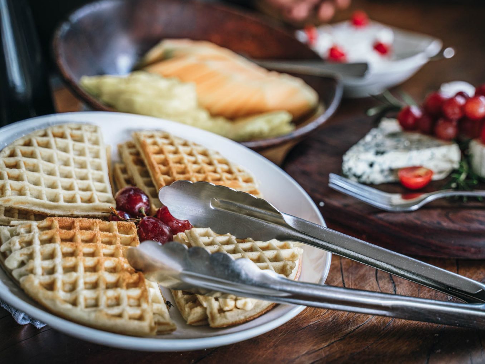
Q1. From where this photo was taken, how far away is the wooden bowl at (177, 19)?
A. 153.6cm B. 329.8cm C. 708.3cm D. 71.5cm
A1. D.

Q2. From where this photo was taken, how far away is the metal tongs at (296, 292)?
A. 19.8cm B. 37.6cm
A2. B.

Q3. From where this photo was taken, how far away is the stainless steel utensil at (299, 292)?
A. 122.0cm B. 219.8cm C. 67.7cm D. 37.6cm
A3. D.

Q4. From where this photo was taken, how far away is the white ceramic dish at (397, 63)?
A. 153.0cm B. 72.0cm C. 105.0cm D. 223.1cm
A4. B.

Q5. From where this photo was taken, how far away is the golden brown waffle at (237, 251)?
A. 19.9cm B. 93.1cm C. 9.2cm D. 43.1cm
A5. D.

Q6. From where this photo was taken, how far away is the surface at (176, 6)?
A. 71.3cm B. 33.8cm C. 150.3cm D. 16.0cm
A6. A.

